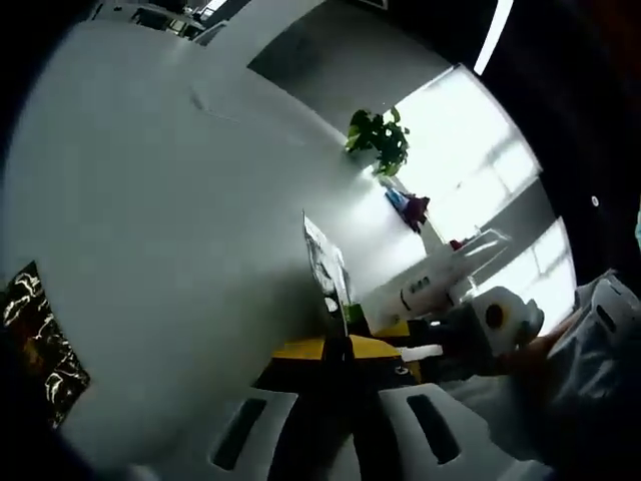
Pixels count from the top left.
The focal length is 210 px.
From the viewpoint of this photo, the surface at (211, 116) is 21.6 centimeters away.
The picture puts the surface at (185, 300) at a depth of 9.1 centimeters.
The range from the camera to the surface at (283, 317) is 13.9 centimeters.
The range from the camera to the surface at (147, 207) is 9.7 centimeters.
